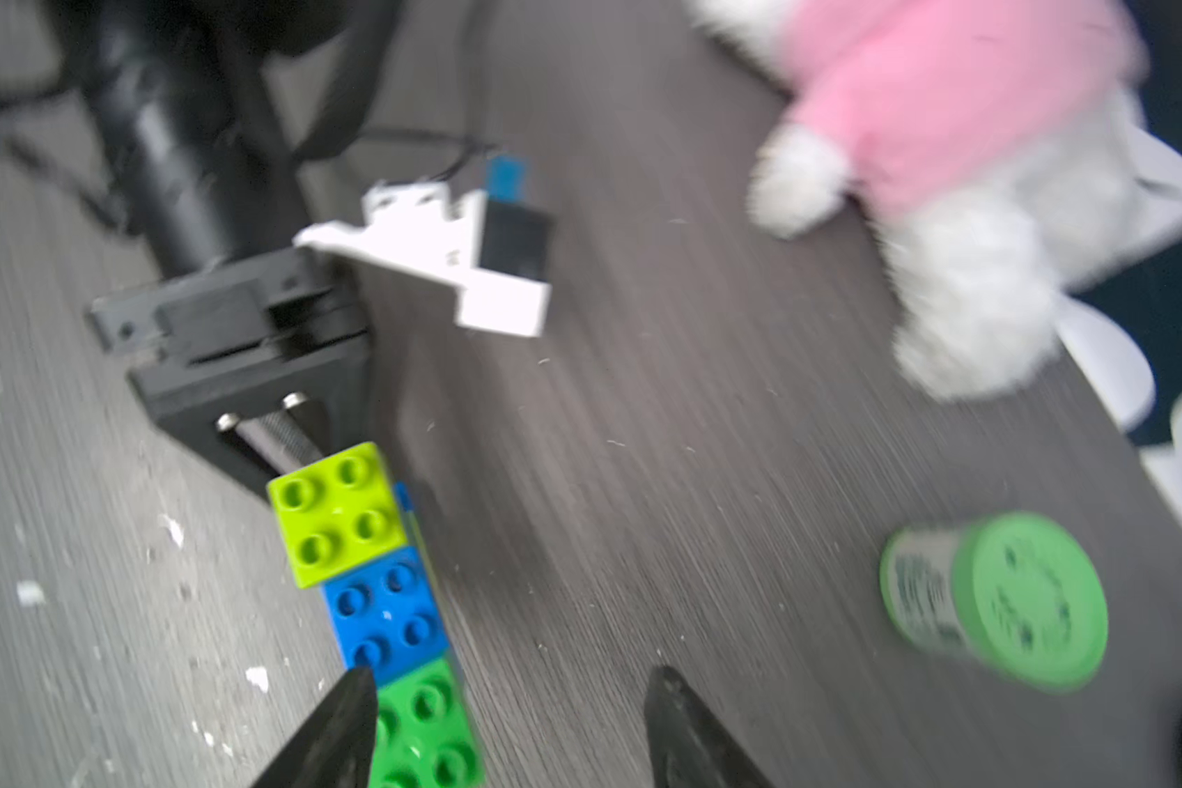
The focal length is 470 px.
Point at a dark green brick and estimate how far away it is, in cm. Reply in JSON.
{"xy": [430, 729], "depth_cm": 12.6}
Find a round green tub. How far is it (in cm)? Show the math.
Position in the image: (1008, 600)
Opposite edges: (974, 661), (1023, 512)
Size in the image = sqrt((1023 - 974)^2 + (661 - 512)^2) = 157 px
Physical size ≈ 6.8 cm
Distance from the camera = focal length * physical size / size in the image = 470 * 6.8 / 157 = 20.4 cm
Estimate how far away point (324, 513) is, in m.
0.14
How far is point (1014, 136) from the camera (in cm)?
22.2
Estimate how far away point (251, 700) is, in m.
0.21
